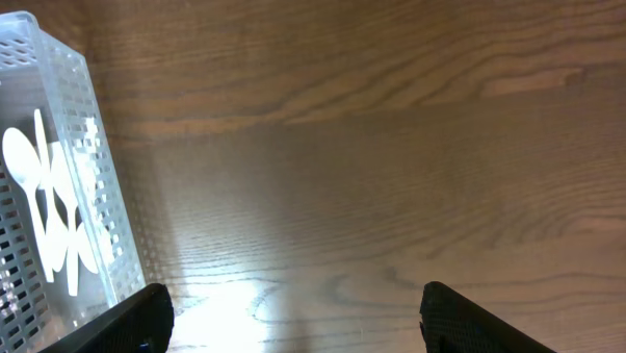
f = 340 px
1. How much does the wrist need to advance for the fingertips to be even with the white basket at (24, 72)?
28.2 cm
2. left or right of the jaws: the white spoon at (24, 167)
Left
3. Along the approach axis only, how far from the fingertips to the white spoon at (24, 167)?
24.3 cm
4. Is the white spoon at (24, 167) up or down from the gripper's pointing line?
Down
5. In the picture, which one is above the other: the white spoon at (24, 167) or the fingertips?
The white spoon at (24, 167)
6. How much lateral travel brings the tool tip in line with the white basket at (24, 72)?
27.1 cm left
